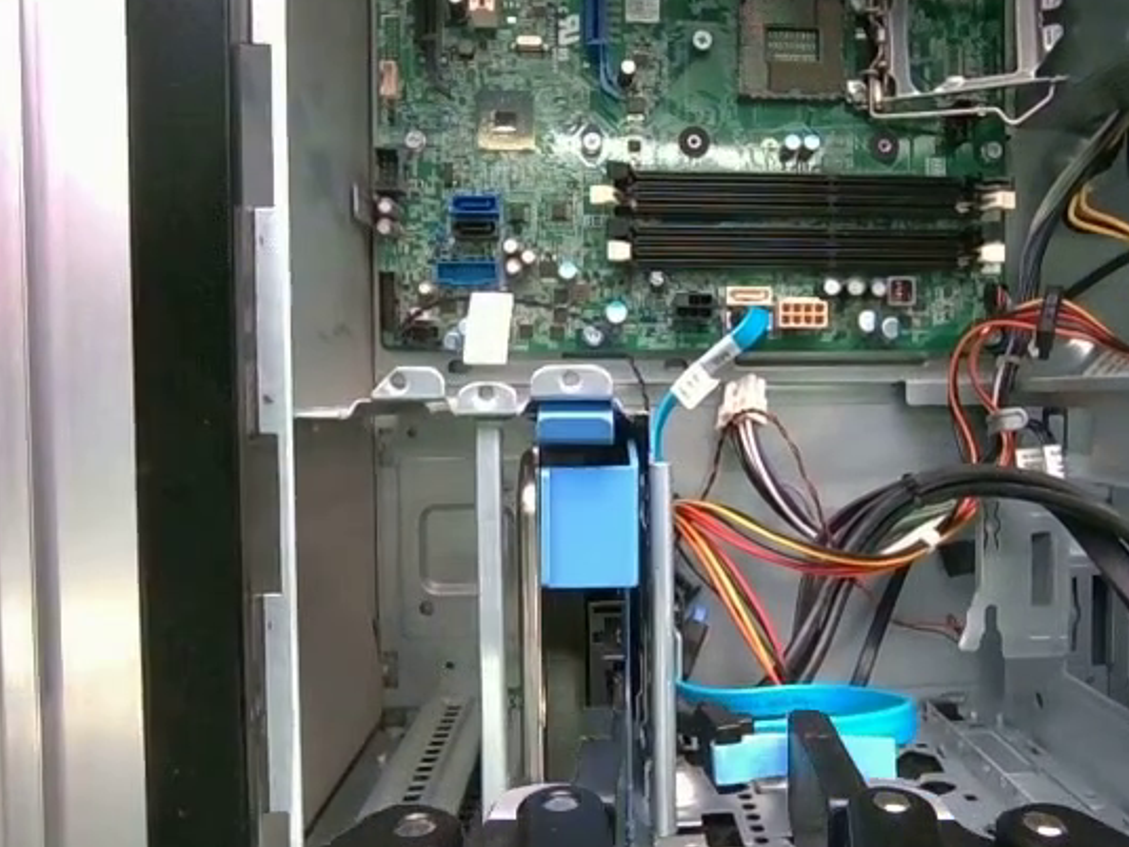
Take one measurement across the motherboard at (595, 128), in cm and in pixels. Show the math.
Real span ≈ 24.3 cm
Endpoints: (375, 128), (1005, 128)
Apparent span = 1005 − 375 = 630 px
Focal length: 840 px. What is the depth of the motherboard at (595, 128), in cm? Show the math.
Distance from the camera = focal length × real span / apparent span = 840 × 24.3 / 630 = 32.4 cm
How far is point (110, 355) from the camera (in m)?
0.32
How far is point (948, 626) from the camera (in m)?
0.35
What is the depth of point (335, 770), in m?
0.24
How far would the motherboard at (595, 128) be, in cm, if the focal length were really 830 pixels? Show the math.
Distance from the camera = focal length × real span / apparent span = 830 × 24.3 / 630 = 32.0 cm
